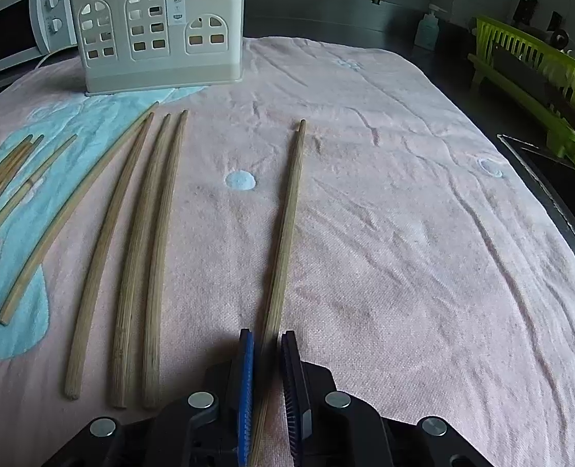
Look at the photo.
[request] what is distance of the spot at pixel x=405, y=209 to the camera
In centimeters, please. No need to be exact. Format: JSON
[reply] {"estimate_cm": 19}
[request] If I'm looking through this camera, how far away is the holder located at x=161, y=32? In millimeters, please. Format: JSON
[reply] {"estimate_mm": 263}
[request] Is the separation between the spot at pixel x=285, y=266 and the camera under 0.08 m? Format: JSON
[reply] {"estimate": false}
